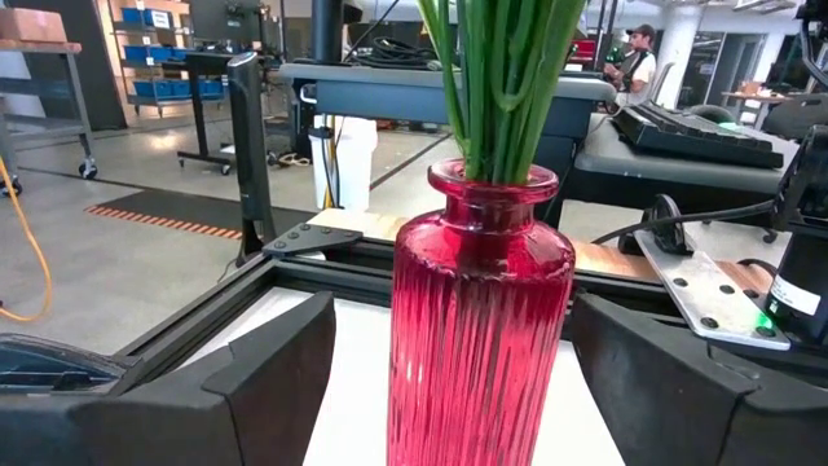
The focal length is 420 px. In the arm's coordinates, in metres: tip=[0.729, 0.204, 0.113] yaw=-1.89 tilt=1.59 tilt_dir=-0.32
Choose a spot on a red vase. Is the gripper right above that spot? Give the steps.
Red vase: at (484, 263)
Going straight down, the gripper lands at: (456, 310)
Gap right in the picture ≈ 0.005 m
Gap up in the picture ≈ -0.005 m, after correcting for the viewing angle (in raw pixels, the point is above the landing spot)
Picture right, in the arm's axes = (cos(yaw), sin(yaw)) = (cos(-1.89), sin(-1.89)) = (-0.314, -0.949)
Picture up, in the arm's axes = (-sin(yaw), cos(yaw)) = (0.949, -0.314)
Move = gap right × picture right + gap up × picture up = 0.005 × (-0.314, -0.949) + (-0.005) × (0.949, -0.314) = (-0.006, -0.003) m
New position = tip + move = (0.729, 0.204) + (-0.006, -0.003) = (0.723, 0.201) m
Distance to move = √((-0.006)² + (-0.003)²) = 0.007 m
Lined up (within 0.02 m)? 0.007 < 0.02, so yes
